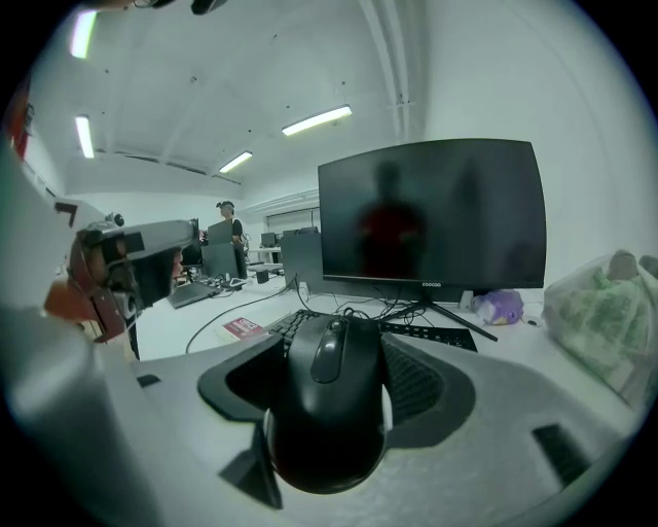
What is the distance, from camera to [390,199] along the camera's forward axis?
0.364 metres

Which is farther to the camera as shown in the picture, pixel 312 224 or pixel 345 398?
pixel 312 224

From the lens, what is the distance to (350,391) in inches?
2.89

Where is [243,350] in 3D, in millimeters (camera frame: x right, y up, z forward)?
(-48, -50, 70)

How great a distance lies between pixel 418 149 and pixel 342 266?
379mm

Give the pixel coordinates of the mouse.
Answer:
(332, 413)

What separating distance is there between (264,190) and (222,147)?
70.00 inches

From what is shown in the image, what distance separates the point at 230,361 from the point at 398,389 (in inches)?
3.84

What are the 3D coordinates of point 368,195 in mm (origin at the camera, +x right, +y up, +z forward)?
(99, 169, 388)

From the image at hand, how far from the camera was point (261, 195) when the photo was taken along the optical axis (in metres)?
4.520

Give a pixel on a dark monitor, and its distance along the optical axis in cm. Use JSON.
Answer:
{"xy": [432, 215], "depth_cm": 32.3}

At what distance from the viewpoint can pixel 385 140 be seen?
273.5cm

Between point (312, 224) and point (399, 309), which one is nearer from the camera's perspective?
point (399, 309)

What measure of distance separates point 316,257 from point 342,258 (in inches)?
6.66

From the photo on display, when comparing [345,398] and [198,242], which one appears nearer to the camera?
[345,398]

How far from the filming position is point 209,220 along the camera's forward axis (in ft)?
12.899

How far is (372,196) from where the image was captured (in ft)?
1.261

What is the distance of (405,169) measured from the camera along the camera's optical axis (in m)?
0.335

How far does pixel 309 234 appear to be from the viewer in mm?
585
